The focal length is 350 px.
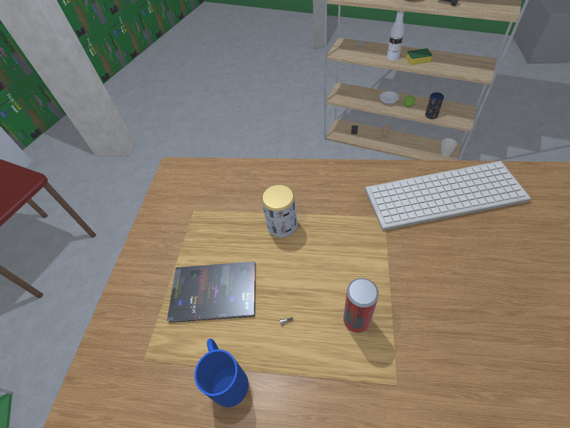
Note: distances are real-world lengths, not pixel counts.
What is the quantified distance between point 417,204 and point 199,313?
550 mm

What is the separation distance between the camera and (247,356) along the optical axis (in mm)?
672

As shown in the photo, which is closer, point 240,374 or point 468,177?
point 240,374

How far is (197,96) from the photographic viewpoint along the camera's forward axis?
2.654m

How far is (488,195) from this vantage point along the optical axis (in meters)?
0.830

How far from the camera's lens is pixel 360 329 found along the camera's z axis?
25.99 inches

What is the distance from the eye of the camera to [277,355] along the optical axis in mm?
668

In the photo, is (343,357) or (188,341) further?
(188,341)

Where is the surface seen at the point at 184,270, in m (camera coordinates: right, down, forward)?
(-0.224, 0.127, 0.784)

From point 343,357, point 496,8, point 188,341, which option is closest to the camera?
point 343,357

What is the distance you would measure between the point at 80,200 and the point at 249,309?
1825mm

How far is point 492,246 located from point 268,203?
49.9 centimetres

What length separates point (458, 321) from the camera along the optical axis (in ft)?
2.227

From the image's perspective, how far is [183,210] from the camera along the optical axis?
2.980ft

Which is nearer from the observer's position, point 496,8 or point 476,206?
point 476,206

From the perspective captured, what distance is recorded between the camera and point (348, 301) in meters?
0.599

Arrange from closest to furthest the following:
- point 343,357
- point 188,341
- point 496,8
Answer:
1. point 343,357
2. point 188,341
3. point 496,8

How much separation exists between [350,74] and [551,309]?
2337mm

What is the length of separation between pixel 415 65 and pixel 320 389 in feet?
5.172

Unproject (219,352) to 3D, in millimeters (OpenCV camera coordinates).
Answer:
(-108, 228, 580)

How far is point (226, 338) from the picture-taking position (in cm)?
69.6

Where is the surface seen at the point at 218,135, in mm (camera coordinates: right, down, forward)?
(-448, -524, 2356)

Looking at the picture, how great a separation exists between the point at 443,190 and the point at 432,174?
0.195 ft
